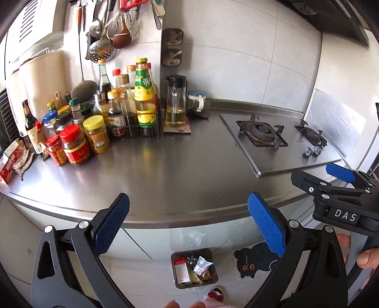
Width-wise, the oil jug at x=175, y=104 comes in at 3 inches.
Of the red-and-white carton at x=182, y=270 and the black cat mat at x=256, y=260, the more distant from the viewpoint is the black cat mat.
From where the picture was taken, the steel counter at x=189, y=166 is about 16 inches away.
